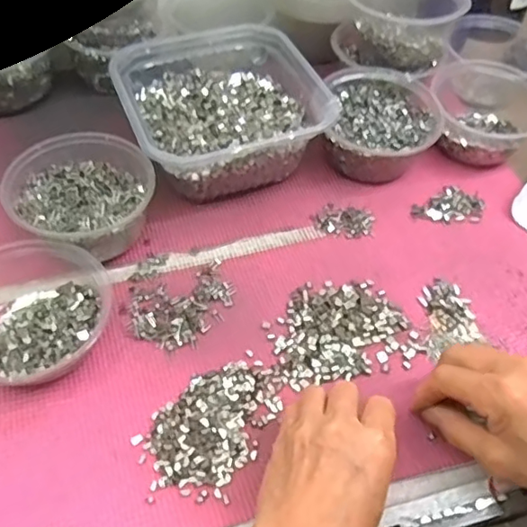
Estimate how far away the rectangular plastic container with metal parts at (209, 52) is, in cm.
54.1
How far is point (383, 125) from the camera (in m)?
0.512
